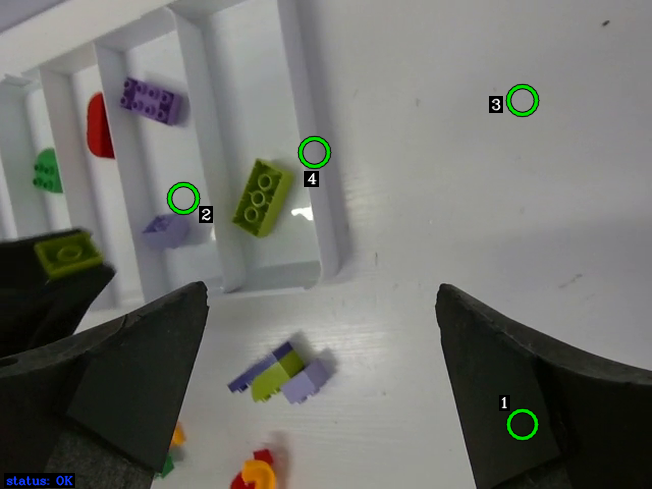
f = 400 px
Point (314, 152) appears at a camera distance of 34 centimetres.
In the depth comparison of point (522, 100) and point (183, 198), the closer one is point (522, 100).
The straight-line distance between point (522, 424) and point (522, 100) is 28 centimetres.
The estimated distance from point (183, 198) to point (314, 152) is 15 centimetres.
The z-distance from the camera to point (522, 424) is 8 centimetres.
